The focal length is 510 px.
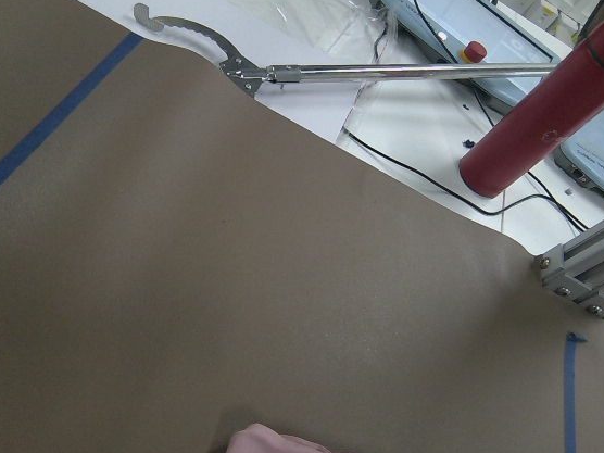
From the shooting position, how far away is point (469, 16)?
0.778 meters

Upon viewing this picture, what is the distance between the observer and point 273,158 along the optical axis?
1.211 ft

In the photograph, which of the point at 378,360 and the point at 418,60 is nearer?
the point at 378,360

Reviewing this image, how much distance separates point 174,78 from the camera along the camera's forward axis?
37.2cm

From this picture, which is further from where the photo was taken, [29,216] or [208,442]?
[29,216]

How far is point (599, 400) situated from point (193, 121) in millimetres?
360

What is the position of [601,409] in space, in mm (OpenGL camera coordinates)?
(220, -134, -365)

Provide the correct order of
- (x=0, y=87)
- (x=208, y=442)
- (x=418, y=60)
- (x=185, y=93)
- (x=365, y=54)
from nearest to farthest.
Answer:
(x=208, y=442) < (x=0, y=87) < (x=185, y=93) < (x=365, y=54) < (x=418, y=60)

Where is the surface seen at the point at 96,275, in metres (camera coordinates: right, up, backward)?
(-0.111, -0.027, -0.274)

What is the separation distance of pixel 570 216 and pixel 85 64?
1.971ft

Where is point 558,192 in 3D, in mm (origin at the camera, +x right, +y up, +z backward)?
(348, 46, -684)

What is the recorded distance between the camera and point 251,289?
30.7 cm

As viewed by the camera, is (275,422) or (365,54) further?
(365,54)

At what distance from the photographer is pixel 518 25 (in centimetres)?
82.8

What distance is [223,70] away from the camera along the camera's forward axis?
0.521 m

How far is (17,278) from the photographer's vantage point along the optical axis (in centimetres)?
25.7

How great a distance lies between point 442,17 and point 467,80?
107 mm

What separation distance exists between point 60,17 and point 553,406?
1.449 ft

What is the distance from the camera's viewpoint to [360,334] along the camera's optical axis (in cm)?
32.0

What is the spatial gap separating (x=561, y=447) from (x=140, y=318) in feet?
0.937

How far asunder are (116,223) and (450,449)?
239 millimetres

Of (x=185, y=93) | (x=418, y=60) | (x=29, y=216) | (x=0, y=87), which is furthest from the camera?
(x=418, y=60)

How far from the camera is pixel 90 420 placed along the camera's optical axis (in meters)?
0.236
